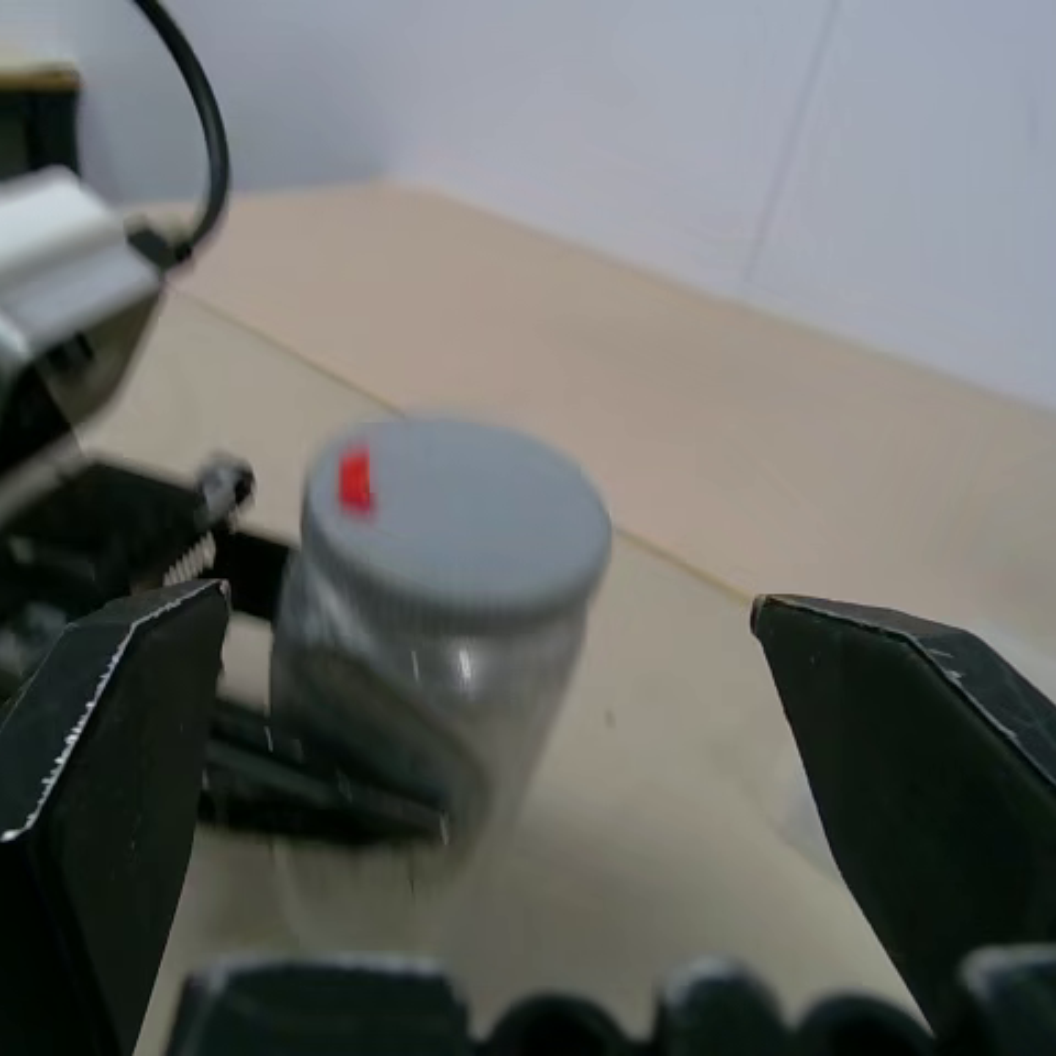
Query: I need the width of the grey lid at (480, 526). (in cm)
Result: 5.0
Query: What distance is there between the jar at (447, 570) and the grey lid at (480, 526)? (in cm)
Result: 1.2
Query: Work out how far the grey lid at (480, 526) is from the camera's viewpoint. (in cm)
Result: 14.0
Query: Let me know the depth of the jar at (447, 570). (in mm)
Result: 131
